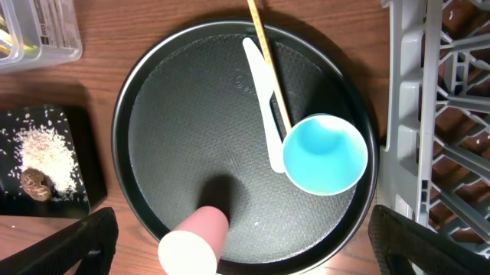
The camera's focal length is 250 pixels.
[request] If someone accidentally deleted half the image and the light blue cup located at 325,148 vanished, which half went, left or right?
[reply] right
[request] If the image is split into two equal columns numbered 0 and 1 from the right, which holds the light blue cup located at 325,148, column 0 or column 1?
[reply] column 0
